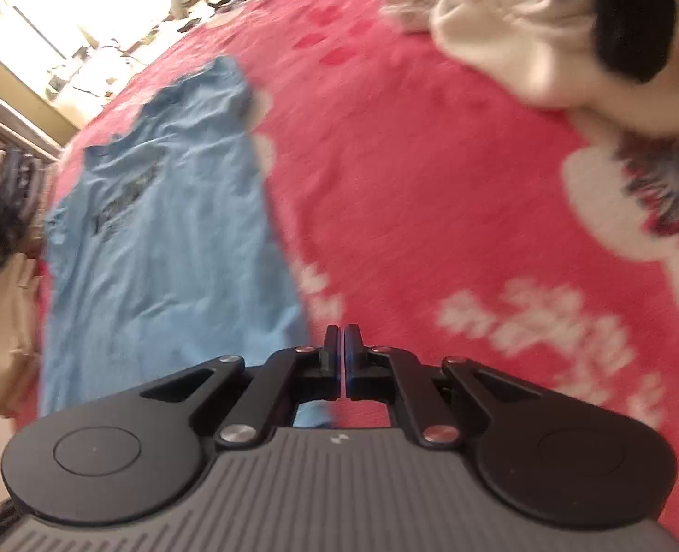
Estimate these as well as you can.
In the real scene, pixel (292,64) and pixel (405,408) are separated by 40.0 centimetres, point to point.
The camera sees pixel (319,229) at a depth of 24.1 centimetres.
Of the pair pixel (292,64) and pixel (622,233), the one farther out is pixel (292,64).
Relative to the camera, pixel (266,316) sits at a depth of 22.5 centimetres.
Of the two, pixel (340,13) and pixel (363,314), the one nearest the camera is pixel (363,314).
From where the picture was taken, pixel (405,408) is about 6.8 centimetres away.
